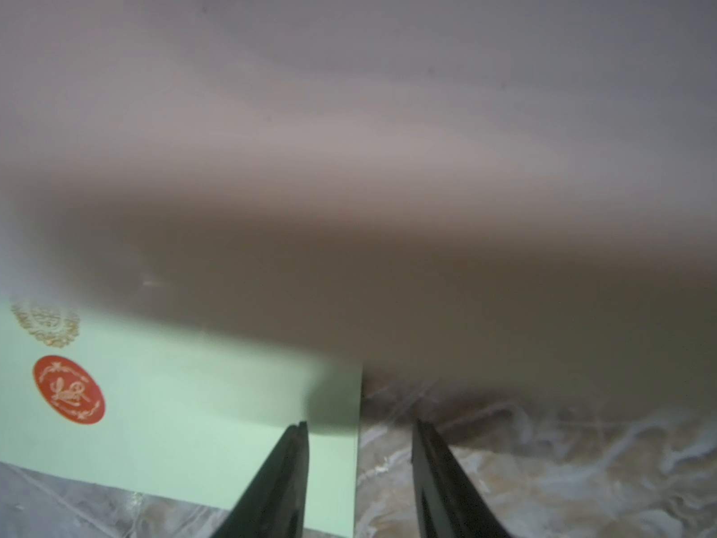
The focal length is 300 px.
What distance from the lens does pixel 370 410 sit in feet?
0.321

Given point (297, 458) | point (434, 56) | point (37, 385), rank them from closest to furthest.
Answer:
point (434, 56), point (297, 458), point (37, 385)

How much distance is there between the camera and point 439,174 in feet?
0.228

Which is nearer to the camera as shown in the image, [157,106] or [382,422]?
[157,106]

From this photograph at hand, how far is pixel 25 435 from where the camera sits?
0.440 ft

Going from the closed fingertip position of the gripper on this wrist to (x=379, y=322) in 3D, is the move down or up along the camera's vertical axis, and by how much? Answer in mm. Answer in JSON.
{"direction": "up", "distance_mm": 36}

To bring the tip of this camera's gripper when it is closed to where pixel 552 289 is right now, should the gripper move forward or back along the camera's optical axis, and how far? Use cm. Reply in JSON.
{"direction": "back", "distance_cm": 2.1}

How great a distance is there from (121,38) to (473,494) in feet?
0.410

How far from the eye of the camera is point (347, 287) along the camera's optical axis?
0.275 feet

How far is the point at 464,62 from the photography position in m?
0.061

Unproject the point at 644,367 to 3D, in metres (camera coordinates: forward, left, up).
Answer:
(0.078, -0.074, -0.024)

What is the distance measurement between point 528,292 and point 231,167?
0.081 meters

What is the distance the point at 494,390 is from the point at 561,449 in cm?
2.8

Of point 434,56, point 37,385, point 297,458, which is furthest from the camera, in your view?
point 37,385

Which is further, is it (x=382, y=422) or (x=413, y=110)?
(x=382, y=422)

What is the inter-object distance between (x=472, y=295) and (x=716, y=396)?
0.067 metres

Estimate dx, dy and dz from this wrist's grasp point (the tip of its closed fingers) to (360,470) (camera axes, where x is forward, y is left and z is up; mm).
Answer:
(13, 0, -17)

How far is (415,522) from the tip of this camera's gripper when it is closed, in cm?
4.6

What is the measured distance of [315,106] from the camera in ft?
0.225

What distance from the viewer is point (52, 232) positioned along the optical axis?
9.3 centimetres

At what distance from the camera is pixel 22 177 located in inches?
3.47

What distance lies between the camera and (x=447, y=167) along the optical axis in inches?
2.71

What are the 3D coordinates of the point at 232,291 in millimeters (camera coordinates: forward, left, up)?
(90, 38, -6)

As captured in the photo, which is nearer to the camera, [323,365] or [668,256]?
[668,256]

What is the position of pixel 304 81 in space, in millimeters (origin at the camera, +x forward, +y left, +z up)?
(67, 12, 39)

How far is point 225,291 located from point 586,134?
0.097 metres

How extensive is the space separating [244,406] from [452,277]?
8.2cm
